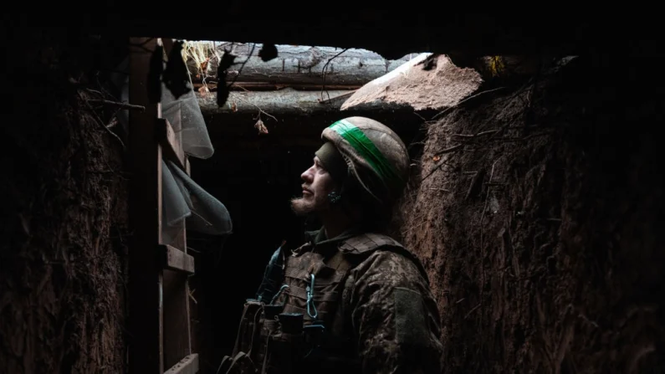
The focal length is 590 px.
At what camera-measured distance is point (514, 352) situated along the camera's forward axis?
205 cm

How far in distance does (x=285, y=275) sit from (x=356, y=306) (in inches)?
22.6

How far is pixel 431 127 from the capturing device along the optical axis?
3.42 m

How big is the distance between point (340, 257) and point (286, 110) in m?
1.29

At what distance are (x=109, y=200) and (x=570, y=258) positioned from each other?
159cm

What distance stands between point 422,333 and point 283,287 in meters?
0.80

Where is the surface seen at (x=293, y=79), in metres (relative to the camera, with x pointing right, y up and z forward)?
(-0.25, 0.68, 3.76)

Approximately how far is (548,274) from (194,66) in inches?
97.0

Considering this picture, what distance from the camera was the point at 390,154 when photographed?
2.90 m

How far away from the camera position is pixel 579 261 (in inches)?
62.5

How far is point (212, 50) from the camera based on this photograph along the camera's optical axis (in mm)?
3555

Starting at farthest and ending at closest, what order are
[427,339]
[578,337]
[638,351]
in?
[427,339] → [578,337] → [638,351]

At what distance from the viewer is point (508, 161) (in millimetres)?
2193

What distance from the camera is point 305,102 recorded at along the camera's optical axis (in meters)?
3.71

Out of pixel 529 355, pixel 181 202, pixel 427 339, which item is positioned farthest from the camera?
pixel 181 202

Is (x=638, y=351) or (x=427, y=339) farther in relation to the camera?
(x=427, y=339)

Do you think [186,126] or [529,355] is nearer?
[529,355]

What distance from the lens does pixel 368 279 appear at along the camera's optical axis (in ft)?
8.09

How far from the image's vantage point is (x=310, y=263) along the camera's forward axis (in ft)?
9.29

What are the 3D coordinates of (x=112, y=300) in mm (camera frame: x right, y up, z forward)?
(-801, -414, 2160)

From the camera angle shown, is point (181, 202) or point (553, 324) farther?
point (181, 202)

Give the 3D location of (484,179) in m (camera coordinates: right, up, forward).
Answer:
(0.63, 0.03, 2.47)

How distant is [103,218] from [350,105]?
1.63 meters
